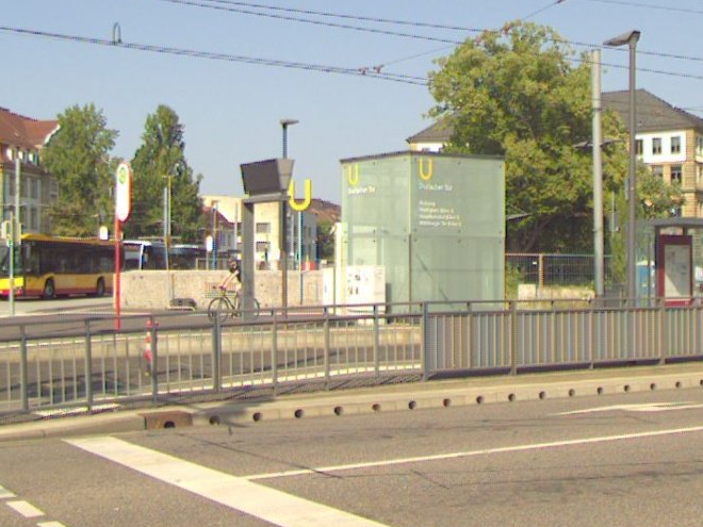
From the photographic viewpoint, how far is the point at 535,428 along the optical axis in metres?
9.48

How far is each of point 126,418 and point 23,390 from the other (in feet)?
8.51

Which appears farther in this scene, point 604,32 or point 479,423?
point 604,32

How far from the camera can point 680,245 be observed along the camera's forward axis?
1240 inches

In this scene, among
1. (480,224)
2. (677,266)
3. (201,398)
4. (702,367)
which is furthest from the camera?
(677,266)

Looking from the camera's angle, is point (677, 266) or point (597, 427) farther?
point (677, 266)

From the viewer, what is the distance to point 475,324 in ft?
44.3

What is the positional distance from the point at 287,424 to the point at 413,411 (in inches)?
58.8

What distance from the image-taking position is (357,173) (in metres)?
27.6

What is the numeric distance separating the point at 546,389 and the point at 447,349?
1.31 m

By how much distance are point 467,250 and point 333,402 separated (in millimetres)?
17348

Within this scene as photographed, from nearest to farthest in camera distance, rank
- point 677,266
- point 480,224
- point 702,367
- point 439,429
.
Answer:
point 439,429 → point 702,367 → point 480,224 → point 677,266

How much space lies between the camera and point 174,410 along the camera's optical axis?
10.5 meters

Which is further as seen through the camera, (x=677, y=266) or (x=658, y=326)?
(x=677, y=266)

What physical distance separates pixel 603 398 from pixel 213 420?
4533mm

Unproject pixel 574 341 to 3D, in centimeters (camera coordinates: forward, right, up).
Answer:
(1454, 307, -103)

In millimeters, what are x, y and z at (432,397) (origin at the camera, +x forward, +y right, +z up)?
(12093, 930, -1484)

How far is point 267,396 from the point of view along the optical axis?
11252 mm

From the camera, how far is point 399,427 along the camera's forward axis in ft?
31.5

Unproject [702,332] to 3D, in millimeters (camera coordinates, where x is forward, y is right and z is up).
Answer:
(16017, 5295, -1008)

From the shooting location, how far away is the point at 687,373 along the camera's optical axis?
14755 mm

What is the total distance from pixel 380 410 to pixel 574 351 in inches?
167

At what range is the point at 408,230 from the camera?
86.6ft
